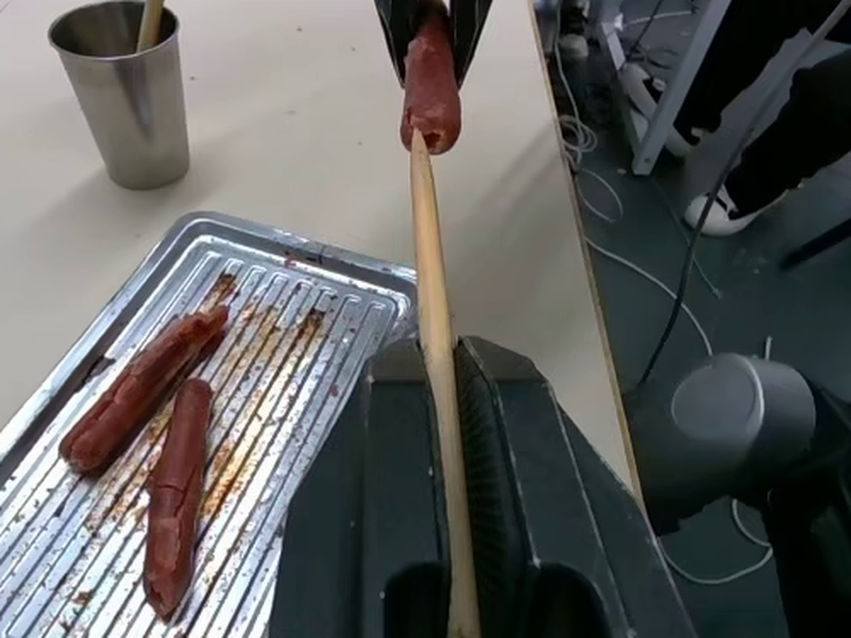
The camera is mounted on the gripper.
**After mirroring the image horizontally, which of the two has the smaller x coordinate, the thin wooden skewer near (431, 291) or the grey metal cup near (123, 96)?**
the thin wooden skewer

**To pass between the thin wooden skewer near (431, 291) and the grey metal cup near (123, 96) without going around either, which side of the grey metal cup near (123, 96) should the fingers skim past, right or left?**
right

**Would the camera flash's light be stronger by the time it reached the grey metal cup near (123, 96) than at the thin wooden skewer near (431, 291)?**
no

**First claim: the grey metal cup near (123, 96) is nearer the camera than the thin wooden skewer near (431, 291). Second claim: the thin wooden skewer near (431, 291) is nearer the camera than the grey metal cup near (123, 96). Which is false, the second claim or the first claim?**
the first claim

